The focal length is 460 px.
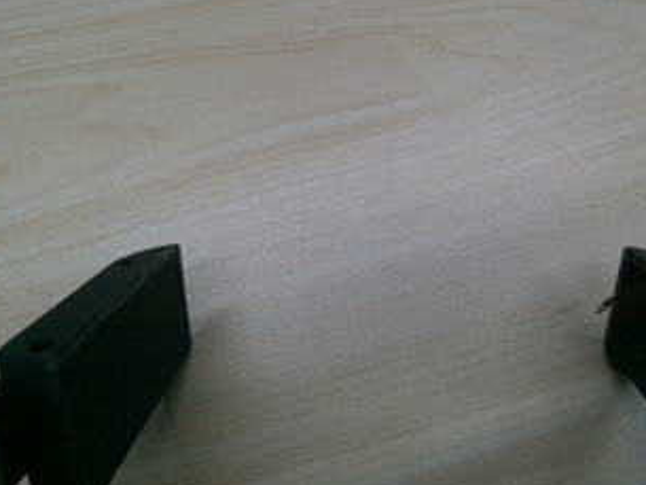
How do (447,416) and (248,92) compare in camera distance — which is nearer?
(447,416)

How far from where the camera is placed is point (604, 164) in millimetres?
119

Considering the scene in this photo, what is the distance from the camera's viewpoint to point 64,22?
0.508 feet

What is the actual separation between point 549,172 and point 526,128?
0.015m

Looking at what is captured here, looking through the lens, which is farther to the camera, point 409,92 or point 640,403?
point 409,92

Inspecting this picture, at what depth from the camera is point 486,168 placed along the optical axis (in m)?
0.121

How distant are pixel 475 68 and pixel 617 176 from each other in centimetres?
5.1

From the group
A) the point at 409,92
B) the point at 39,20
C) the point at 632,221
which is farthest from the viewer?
the point at 39,20

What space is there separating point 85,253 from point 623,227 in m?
0.135

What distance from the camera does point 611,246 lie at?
10.9 cm

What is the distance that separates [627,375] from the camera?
0.088 meters

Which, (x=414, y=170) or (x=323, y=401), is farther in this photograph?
(x=414, y=170)

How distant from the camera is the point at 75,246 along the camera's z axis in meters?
0.119

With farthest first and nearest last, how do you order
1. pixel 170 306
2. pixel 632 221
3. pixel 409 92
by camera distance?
pixel 409 92, pixel 632 221, pixel 170 306

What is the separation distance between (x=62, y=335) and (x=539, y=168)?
4.45 inches

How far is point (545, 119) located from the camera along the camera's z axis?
0.414 feet

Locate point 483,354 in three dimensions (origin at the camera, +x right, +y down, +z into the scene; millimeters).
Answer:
(36, 25, 101)

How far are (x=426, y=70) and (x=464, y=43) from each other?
1.7 centimetres

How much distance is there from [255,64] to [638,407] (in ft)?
0.443

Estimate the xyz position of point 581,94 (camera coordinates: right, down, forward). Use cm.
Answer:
(7.6, -4.4, 12.9)

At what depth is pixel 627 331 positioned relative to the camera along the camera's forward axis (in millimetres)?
81

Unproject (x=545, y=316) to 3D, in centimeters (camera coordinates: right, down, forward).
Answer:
(5.2, 1.7, 10.3)

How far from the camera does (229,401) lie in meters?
0.101
